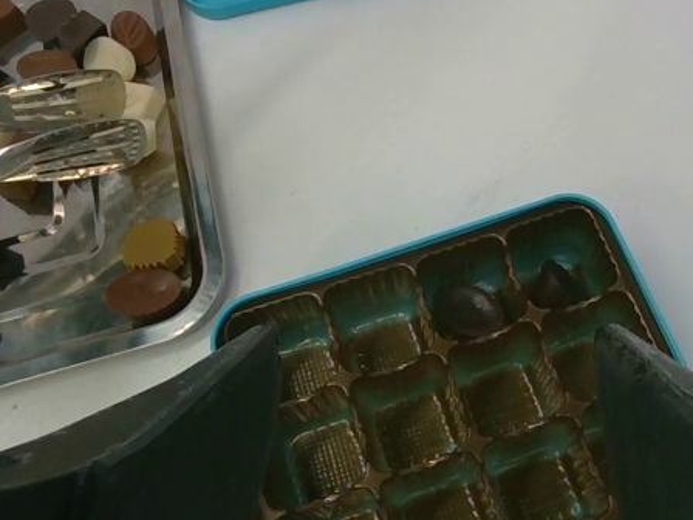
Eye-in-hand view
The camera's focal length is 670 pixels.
**Question:** Depth of the surface at (x=150, y=455) from the viewer? Give it in inches. Tell me briefly.
**Answer:** 3.4 inches or so.

**Question:** The surface at (x=313, y=223) is less than 20 inches from camera, true? (yes/no)
**Answer:** yes

**Question:** Depth of the surface at (x=469, y=146) minus depth of the surface at (x=625, y=263)? Give it in inches. Tell me briefly.
**Answer:** Around 3.8 inches deeper.

**Question:** Say the depth of the surface at (x=472, y=367). Give it in inches. Answer in a sentence.
**Answer:** It's 12.1 inches away.

**Question:** Does the surface at (x=127, y=150) lie farther from the camera than the surface at (x=534, y=243)? (yes/no)
**Answer:** yes

**Question:** What is the direct line distance between the surface at (x=625, y=263) and the surface at (x=469, y=146)? Give it in inches. Answer in a sentence.
**Answer:** My estimate is 5.1 inches.

**Question:** If you stretched a string from the surface at (x=534, y=243) straight to the surface at (x=127, y=150), how long would it be? Give it in inches. Tell me briefly.
**Answer:** Looks like 8.4 inches.

